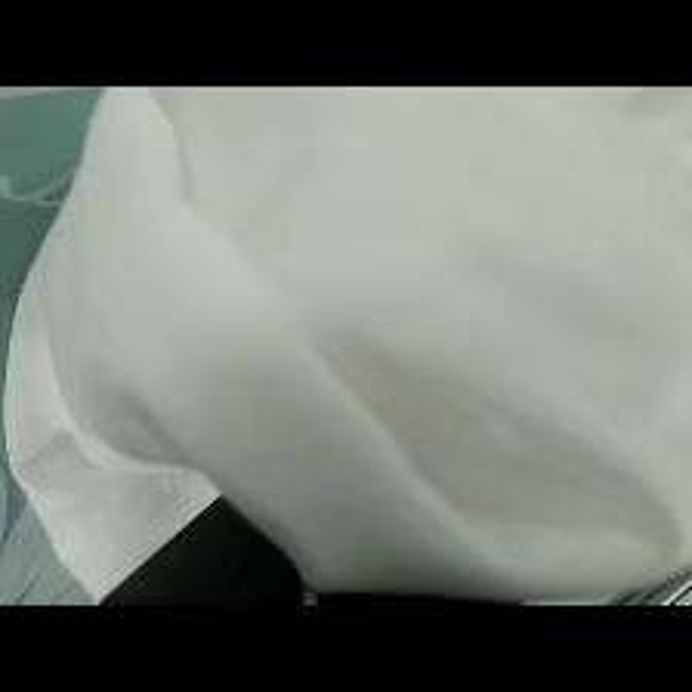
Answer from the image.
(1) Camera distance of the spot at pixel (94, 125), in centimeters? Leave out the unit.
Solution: 16.5
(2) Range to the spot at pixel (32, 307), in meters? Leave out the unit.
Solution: 0.165
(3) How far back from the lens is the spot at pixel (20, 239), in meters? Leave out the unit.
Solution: 0.165
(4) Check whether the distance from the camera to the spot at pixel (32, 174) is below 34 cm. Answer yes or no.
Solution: Yes
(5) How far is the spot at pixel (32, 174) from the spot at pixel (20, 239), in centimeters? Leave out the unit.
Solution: 1.5
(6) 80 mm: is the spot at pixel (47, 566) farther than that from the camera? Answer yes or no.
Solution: Yes
